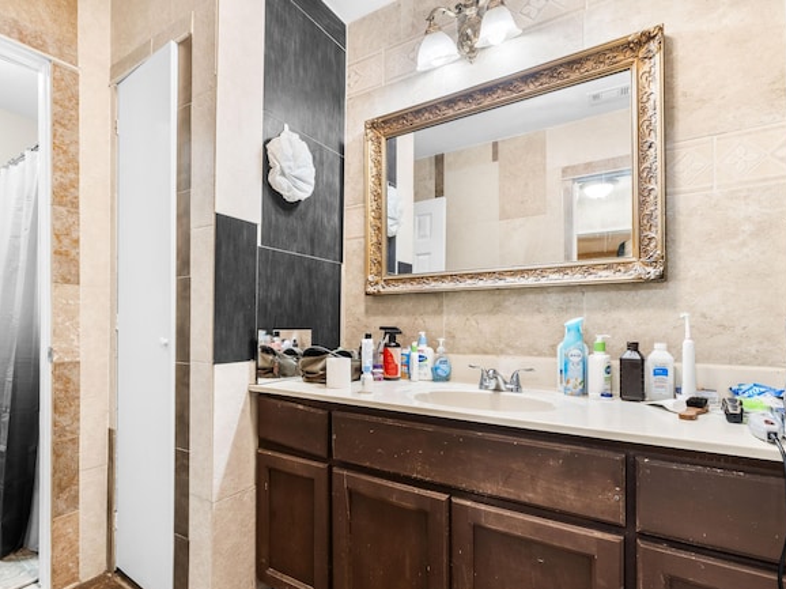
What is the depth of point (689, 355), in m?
1.206
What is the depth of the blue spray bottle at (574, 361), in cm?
138.2
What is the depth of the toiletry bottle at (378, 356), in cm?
173.9
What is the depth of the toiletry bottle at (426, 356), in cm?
170.1
